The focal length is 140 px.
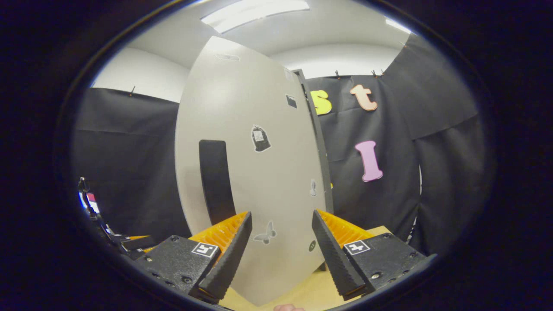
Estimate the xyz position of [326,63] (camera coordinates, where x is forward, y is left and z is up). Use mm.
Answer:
(945, -460, 1007)

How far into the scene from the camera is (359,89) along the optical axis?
809mm

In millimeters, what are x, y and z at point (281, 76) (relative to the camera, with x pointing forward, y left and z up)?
(337, -10, 270)

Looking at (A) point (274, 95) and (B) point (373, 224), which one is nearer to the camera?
(A) point (274, 95)

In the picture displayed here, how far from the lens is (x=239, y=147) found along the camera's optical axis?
0.660 feet

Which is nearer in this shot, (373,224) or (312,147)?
(312,147)

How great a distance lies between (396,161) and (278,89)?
92.2 centimetres

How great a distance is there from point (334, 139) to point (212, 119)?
2.797 ft

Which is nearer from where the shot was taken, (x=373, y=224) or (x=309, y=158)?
(x=309, y=158)

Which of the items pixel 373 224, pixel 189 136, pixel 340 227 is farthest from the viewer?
pixel 373 224

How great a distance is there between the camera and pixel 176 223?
670mm

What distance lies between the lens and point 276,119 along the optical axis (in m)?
0.281

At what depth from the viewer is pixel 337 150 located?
86.2 centimetres

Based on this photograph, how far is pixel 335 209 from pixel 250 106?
2.918 feet

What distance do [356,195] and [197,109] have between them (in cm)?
96.2

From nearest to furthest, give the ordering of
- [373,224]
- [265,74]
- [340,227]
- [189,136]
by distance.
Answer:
[340,227] < [189,136] < [265,74] < [373,224]

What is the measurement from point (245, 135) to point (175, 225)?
0.977 metres

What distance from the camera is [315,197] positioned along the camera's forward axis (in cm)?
33.6

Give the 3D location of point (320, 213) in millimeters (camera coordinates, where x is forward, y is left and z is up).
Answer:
(137, -48, -68)

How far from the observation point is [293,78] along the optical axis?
0.397 metres

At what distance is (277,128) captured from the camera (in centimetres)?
27.8

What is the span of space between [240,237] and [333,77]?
1.255m

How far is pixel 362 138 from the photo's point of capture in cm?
80.0
